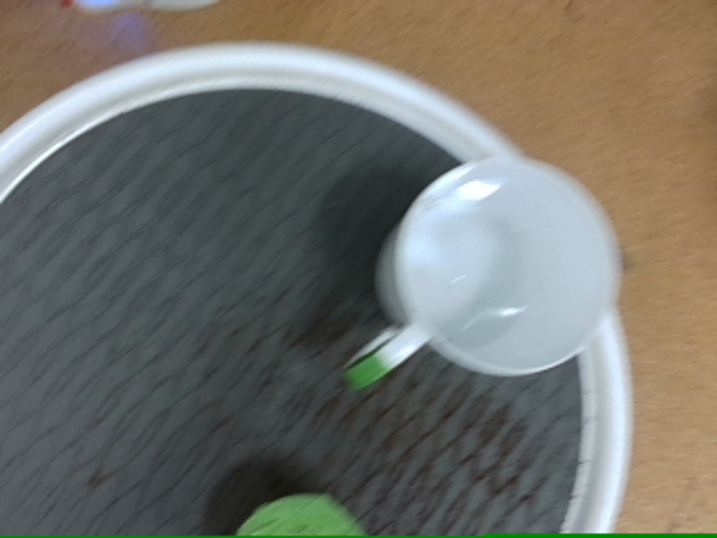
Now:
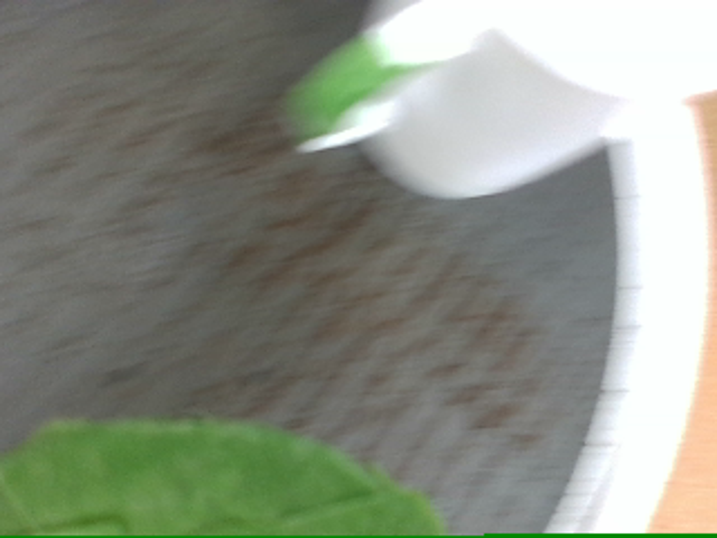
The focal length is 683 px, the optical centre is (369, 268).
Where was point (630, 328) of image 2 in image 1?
[592, 419]
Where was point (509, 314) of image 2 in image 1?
[508, 416]
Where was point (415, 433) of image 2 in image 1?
[451, 503]
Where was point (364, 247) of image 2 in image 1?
[406, 386]
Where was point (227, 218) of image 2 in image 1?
[318, 382]
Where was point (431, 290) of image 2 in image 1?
[453, 408]
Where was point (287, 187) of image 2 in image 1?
[353, 355]
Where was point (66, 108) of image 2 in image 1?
[216, 332]
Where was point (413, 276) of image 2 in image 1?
[440, 401]
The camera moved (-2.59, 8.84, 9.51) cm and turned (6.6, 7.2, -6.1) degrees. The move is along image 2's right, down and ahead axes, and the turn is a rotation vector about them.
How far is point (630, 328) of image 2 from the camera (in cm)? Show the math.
In image 1: (592, 419)
Lens distortion: small
Without the rotation = (592, 419) rotated by (-6.6, -7.2, 6.1) degrees = (485, 517)
Disparity in y = 517 - 328 = 189 px
Pixels from centre = 517 - 268 = 249 px
Depth = (focal length * move down - pixels from centre * move ahead) / disparity = (683 * 8.84 - 249 * 9.51) / 189 = (6037.72 - 2367.99) / 189 = 3669.73 / 189 = 19.4 cm
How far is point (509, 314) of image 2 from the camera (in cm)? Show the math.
In image 1: (508, 416)
Lens distortion: small
Without the rotation = (508, 416) rotated by (-6.6, -7.2, 6.1) degrees = (403, 507)
Disparity in y = 507 - 314 = 193 px
Pixels from centre = 507 - 268 = 239 px
Depth = (focal length * move down - pixels from centre * move ahead) / disparity = (683 * 8.84 - 239 * 9.51) / 193 = (6037.72 - 2272.89) / 193 = 3764.83 / 193 = 19.5 cm
